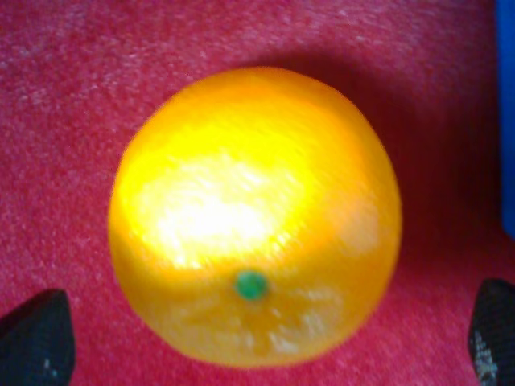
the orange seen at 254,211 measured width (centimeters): 7
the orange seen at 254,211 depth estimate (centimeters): 10
